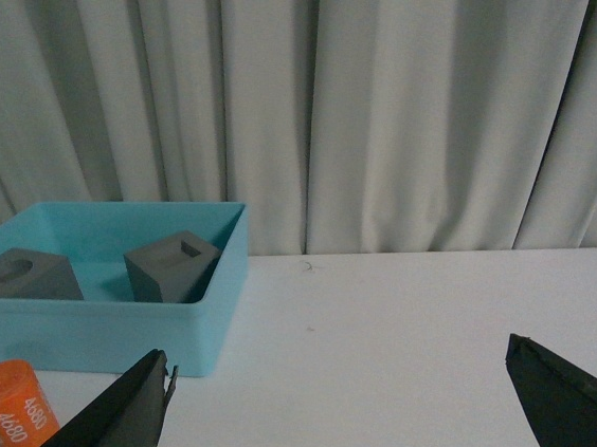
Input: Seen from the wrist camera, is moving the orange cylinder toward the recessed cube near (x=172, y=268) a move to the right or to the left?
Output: right
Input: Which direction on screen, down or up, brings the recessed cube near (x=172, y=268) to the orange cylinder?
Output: down
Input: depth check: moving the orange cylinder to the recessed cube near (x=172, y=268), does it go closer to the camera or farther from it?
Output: farther
